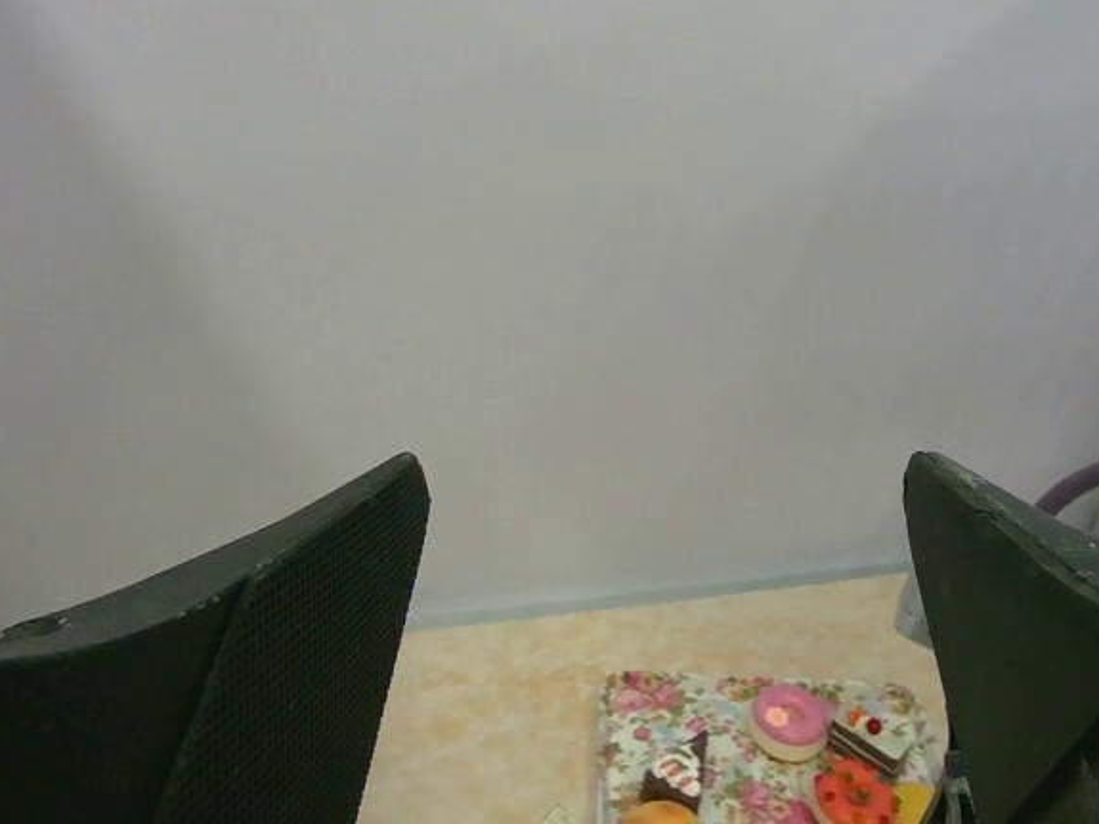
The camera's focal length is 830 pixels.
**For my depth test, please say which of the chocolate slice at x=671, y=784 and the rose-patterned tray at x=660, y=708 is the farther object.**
Farther: the rose-patterned tray

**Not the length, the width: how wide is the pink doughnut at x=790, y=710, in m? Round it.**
Just about 0.07 m.

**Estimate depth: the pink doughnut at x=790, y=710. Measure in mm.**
Its depth is about 709 mm.

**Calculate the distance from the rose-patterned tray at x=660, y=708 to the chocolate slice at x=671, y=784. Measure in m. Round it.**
Around 0.10 m, point to point.

